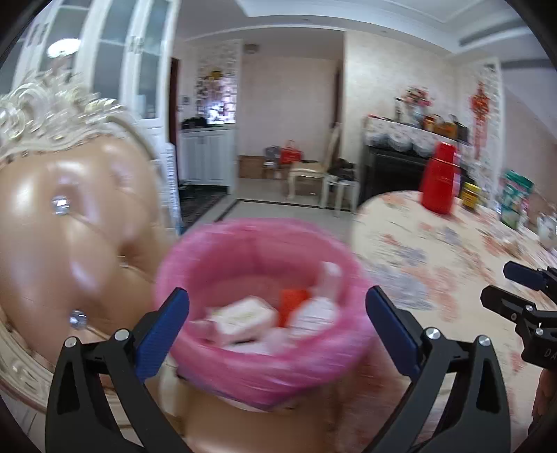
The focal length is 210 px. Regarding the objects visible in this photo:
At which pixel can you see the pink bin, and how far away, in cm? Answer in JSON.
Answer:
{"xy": [259, 307], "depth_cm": 27.4}

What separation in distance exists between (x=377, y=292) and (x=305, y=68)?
13.812ft

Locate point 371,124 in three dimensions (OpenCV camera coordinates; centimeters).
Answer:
(103.6, -115.8, 200.9)

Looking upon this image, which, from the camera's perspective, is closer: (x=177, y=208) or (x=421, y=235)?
(x=421, y=235)

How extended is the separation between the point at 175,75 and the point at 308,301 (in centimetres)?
331.5

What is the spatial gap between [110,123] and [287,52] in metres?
3.800

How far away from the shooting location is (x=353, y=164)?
7.702 ft

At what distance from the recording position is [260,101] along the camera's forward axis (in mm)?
3520

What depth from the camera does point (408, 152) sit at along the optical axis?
2043 mm

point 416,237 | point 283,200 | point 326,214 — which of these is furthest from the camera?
point 283,200

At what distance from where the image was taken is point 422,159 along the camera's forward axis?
2027mm

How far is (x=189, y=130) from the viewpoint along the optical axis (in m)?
2.702

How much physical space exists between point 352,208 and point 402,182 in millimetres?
741

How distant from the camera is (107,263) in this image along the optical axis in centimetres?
20.3

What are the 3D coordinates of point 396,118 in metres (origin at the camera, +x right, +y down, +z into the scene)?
(1.489, -1.388, 2.140)

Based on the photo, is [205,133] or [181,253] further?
[205,133]

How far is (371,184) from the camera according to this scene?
215.7 cm

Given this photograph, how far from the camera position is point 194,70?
2533mm
